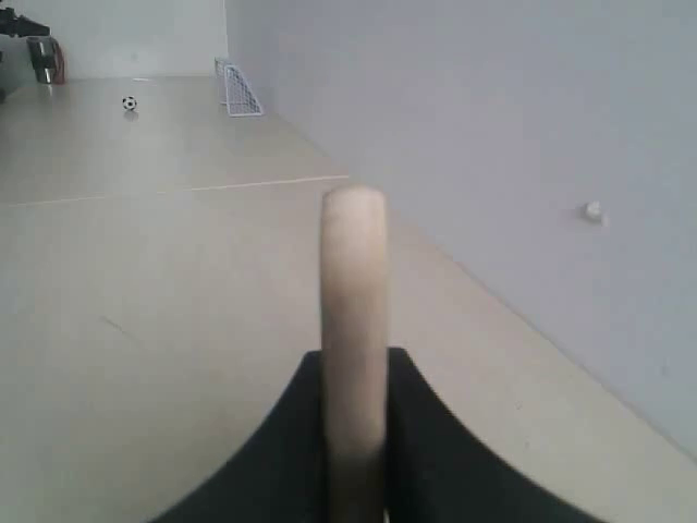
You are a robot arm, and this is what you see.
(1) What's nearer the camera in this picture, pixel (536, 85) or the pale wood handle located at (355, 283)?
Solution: The pale wood handle located at (355, 283)
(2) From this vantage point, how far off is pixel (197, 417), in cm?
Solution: 37.1 cm
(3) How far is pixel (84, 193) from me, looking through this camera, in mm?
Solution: 787 mm
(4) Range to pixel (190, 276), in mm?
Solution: 559 mm
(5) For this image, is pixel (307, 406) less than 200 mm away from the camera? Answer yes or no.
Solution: Yes
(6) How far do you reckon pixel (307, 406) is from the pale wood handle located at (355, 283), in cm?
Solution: 2.5 cm
